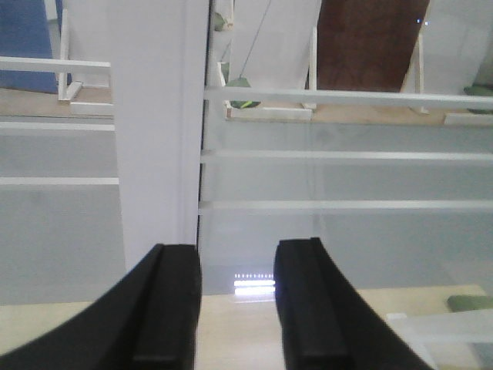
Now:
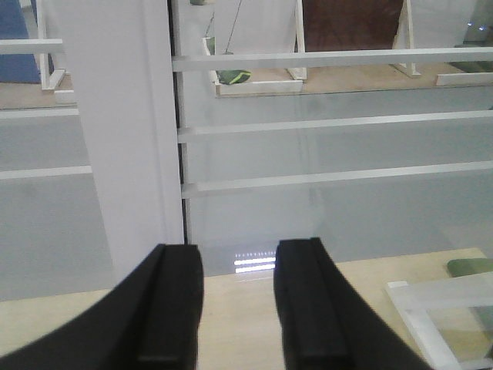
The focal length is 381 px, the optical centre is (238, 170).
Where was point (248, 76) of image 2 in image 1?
[259, 102]
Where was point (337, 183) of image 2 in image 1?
[342, 212]
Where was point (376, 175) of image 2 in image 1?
[380, 207]
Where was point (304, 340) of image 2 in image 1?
on the gripper
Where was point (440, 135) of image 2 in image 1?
[445, 172]
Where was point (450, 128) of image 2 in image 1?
[455, 166]
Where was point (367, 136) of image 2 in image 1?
[373, 169]
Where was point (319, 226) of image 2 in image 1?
hidden
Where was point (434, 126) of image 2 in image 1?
[440, 163]
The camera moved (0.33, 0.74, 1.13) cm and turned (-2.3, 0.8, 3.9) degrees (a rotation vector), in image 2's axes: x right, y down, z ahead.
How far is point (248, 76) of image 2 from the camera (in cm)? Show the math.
Same point in image 1: (259, 102)
Lens distortion: small
With the camera's turn undone = (259, 102) rotated by (2.3, -0.8, -3.9) degrees = (249, 85)
Disparity in y = 85 - 76 = 9 px, too small to triangulate
Depth ≈ 33.3 cm
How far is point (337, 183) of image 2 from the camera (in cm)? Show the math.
Same point in image 1: (342, 212)
Lens distortion: small
With the camera's turn undone = (342, 212) rotated by (2.3, -0.8, -3.9) degrees = (338, 190)
Disparity in y = 190 - 183 = 7 px, too small to triangulate
Depth ≈ 41.7 cm
